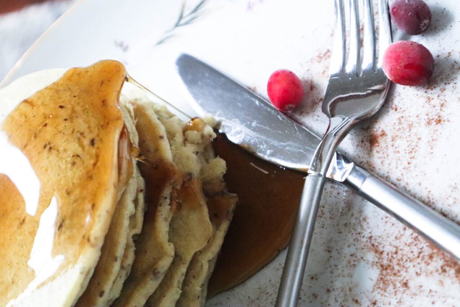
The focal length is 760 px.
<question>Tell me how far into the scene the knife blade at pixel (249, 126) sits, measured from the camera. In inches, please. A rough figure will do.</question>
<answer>about 10 inches</answer>
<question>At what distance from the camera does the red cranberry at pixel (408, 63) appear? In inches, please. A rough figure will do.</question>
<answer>about 9 inches</answer>
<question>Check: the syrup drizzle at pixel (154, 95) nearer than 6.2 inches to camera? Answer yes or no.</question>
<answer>no</answer>
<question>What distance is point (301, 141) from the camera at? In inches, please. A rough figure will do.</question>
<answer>about 10 inches</answer>
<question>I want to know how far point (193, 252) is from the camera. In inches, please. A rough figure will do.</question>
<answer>about 9 inches</answer>
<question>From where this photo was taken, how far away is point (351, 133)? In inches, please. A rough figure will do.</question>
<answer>about 9 inches</answer>
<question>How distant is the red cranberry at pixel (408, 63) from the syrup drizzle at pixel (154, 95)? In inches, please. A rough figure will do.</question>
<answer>about 4 inches</answer>
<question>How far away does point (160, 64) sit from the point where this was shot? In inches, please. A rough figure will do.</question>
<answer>about 12 inches</answer>
